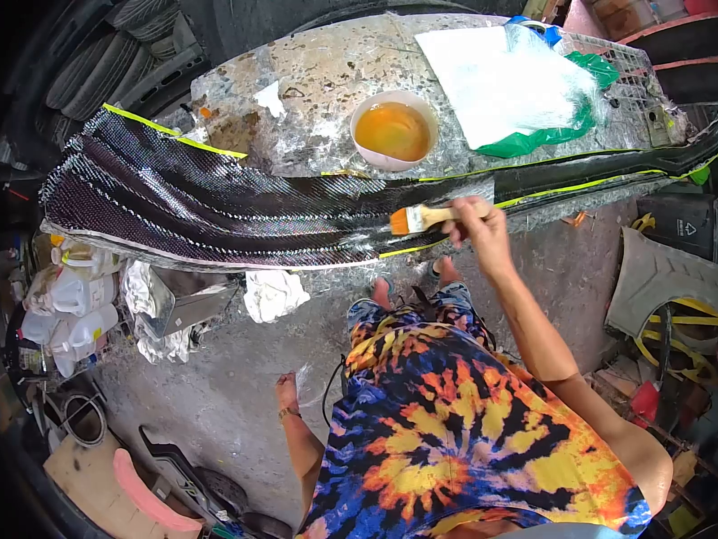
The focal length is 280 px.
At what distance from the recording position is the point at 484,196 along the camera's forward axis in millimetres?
507

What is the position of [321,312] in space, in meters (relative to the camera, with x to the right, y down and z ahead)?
(-0.199, 0.227, 1.437)

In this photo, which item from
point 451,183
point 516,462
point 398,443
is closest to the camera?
point 516,462

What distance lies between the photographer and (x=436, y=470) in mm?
198

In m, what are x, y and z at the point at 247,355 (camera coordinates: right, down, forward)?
(-0.682, 0.510, 1.517)

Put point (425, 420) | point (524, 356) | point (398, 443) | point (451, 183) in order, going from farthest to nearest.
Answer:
point (451, 183), point (524, 356), point (425, 420), point (398, 443)

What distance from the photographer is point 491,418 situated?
23.6cm

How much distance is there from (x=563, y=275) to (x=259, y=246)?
1.823 metres

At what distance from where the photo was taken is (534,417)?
212mm

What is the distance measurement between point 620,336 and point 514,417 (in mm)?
2607

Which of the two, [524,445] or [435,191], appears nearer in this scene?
[524,445]

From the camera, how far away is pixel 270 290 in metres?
0.615

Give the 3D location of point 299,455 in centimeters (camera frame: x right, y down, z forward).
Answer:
(-12.7, 35.7, 43.7)

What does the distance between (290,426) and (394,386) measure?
294mm

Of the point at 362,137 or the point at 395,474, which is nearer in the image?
the point at 395,474

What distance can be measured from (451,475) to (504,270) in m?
0.272

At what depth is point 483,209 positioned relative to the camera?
352 millimetres

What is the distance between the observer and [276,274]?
60.9 cm

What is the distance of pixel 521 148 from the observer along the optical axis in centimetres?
48.3

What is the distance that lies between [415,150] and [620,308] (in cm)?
205.1

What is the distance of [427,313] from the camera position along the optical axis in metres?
0.623

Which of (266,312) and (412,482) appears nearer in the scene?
(412,482)

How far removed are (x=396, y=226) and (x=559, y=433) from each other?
35.9cm
